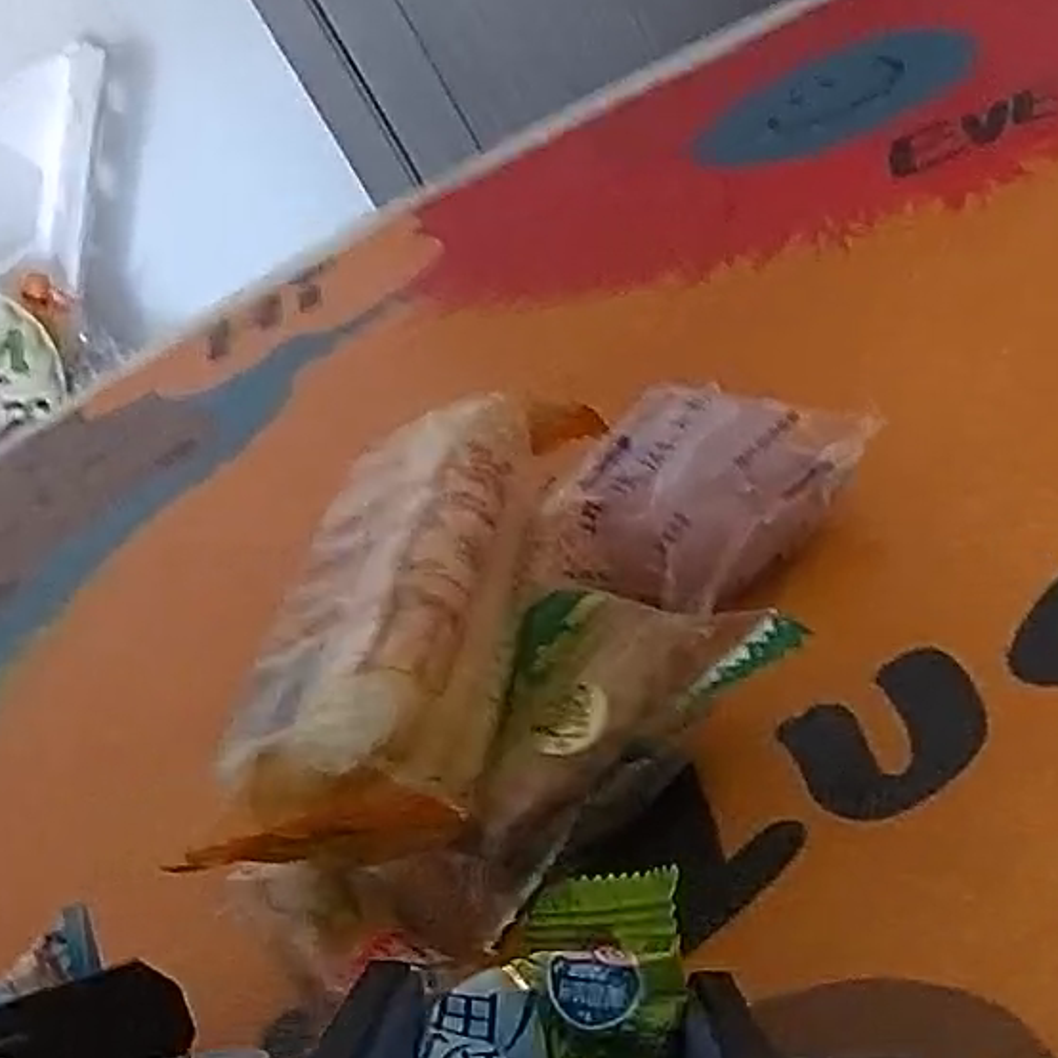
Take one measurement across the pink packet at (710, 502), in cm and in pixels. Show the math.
Real span ≈ 4.8 cm
Edges: (565, 470), (821, 527)
Apparent span = √((821 − 565)² + (527 − 470)²) = 262 px
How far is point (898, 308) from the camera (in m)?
0.29
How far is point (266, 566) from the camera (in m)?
0.35
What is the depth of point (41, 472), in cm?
50.4
